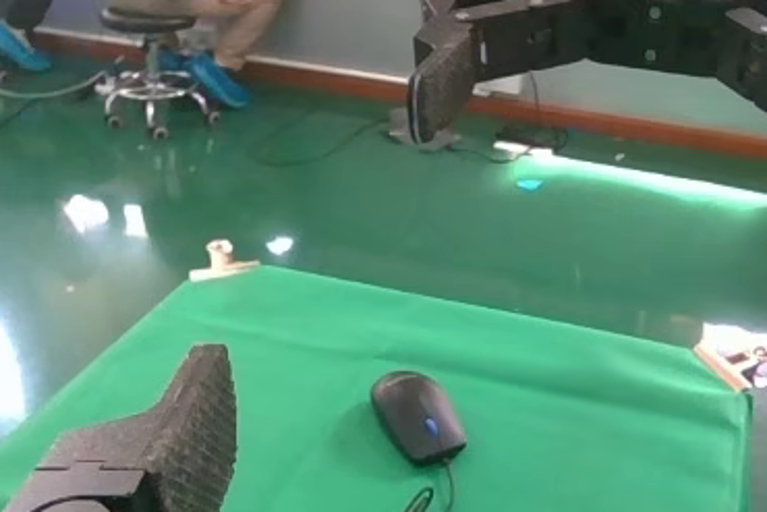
To fit around the black mouse, the fingers should spread 58 millimetres.
